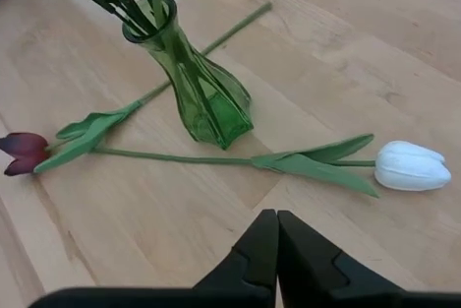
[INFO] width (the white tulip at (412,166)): 3.2 centimeters
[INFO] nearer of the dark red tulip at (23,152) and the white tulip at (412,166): The white tulip
